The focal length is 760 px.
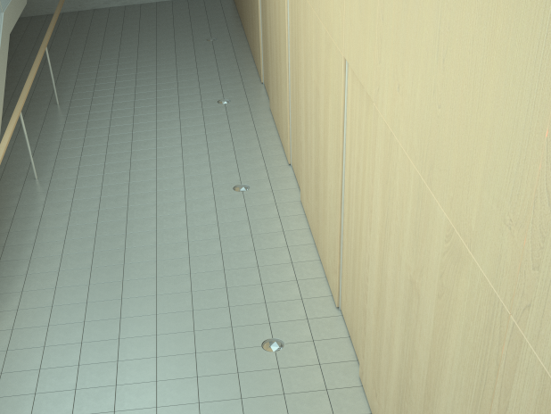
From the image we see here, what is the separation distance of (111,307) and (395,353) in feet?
10.3

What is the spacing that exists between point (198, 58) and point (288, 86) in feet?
15.8

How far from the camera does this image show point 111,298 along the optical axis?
6.93 meters

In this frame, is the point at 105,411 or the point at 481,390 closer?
the point at 481,390

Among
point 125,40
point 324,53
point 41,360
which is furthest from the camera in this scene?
point 125,40

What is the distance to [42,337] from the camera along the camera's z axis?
252 inches

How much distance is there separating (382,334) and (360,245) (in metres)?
0.88

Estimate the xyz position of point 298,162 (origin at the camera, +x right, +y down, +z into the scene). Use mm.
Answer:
(236, -443, 8775)

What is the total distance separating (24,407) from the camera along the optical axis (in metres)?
5.55

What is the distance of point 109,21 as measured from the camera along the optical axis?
16.1 meters

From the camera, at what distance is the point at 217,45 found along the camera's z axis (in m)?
14.1

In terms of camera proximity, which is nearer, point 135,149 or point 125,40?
point 135,149

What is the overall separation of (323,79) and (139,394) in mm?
2909

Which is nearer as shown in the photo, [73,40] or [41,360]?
[41,360]

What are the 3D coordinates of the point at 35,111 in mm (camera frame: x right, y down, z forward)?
(-3548, -1377, 11726)

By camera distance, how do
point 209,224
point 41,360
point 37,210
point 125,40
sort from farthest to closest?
1. point 125,40
2. point 37,210
3. point 209,224
4. point 41,360

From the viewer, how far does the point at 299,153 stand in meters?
8.64

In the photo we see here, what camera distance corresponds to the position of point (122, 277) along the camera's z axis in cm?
726

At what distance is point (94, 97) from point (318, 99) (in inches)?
239

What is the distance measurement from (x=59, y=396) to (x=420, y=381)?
2985 millimetres

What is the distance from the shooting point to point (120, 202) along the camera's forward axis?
8.75 metres

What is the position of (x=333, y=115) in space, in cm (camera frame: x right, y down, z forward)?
(42, -65, 626)

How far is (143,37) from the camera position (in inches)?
586
